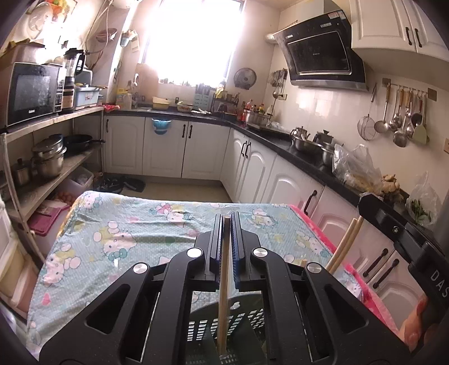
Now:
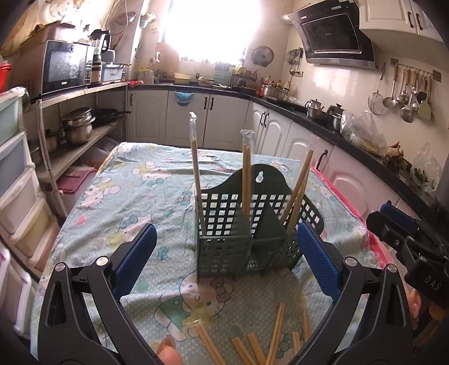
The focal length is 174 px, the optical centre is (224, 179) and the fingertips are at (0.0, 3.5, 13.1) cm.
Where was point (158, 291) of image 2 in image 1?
out of view
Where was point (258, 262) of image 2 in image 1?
[238, 355]
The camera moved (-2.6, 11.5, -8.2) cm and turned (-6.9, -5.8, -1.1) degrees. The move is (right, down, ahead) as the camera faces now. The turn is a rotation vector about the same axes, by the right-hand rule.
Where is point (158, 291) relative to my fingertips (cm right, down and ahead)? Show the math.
Same point in image 1: out of view, so can't triangulate
Depth ~ 19.7 cm
Right of the camera ~ -9.5 cm
Down from the camera ~ 16.1 cm
From the fingertips = (right, down, depth) - fingertips = (-9.5, 16.1, 19.7) - (0.0, 3.5, 13.1) = (-9.5, 12.6, 6.6) cm
Is that point where the fingertips would close? no
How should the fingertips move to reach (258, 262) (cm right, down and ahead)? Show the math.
Same point in image 1: (238, 355)
Lens distortion: too large to triangulate
Depth ~ 23.8 cm
Right of the camera ~ 5.3 cm
Down from the camera ~ 12.6 cm
From the fingertips = (right, down, depth) - fingertips = (5.3, 12.6, 23.8) - (0.0, 3.5, 13.1) = (5.3, 9.1, 10.7) cm
Is that point where the fingertips would close? no
